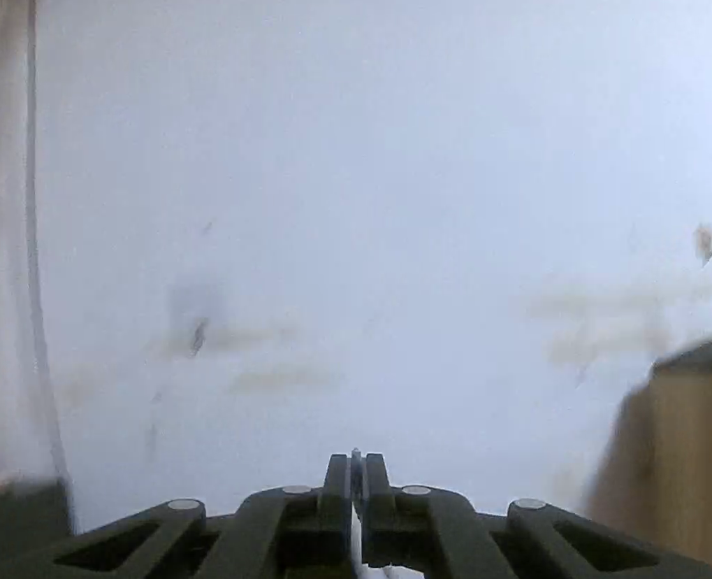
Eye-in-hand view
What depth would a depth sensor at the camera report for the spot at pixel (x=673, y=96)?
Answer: 0.672 metres
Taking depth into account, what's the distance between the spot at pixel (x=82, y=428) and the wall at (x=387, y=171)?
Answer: 0.514 metres
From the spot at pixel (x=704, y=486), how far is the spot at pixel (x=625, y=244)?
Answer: 0.331 metres
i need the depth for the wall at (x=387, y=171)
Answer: 0.647 metres
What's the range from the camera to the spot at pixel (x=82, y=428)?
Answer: 0.593 metres
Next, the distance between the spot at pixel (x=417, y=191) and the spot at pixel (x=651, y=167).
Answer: 0.352 metres
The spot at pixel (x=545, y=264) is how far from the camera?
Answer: 0.626 metres
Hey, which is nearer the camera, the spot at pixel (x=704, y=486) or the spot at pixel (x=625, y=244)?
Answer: the spot at pixel (x=704, y=486)
